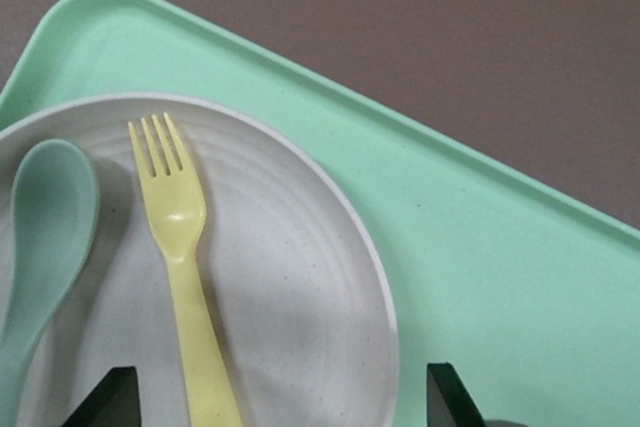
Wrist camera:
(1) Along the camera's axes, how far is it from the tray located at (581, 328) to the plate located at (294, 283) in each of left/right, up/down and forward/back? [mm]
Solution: left by 118, up by 19 and back by 2
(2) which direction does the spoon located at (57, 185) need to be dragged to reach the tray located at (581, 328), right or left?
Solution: right
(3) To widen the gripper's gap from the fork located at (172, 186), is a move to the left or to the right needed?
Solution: right
